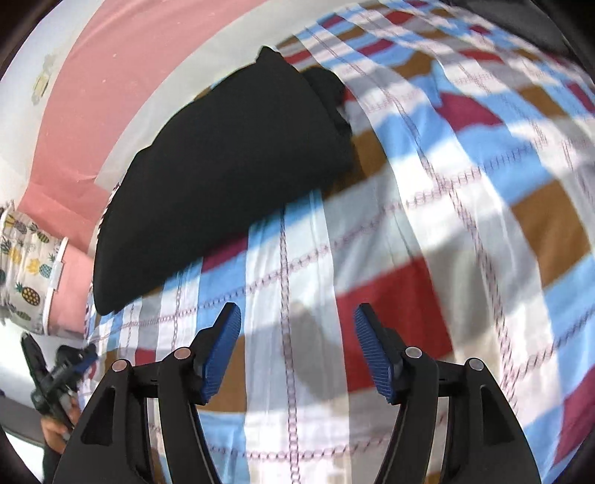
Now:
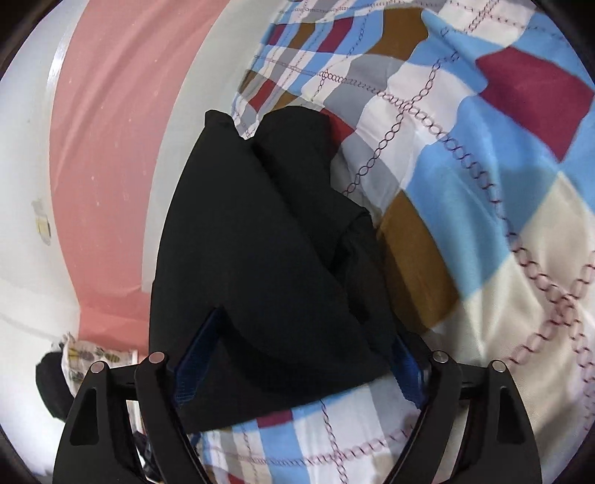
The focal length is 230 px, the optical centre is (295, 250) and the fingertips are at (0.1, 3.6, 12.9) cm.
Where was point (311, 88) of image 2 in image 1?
[339, 69]
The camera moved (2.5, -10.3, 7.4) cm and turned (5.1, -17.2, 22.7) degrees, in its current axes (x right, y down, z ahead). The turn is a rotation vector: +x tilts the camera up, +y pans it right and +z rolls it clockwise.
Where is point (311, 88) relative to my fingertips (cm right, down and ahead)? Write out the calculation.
Same point in image 1: (339, 69)
Lens distortion: too large to triangulate
Depth by eye ≈ 23.2 cm
Right of the camera ≈ 2.0 cm
Down from the camera ≈ -19.9 cm
From the fingertips = (right, down, depth) − fingertips = (2.0, -19.9, 23.2) − (0.1, 3.6, 12.9) = (1.9, -23.5, 10.3) cm
If I closed now, would that point be between the fingertips? no
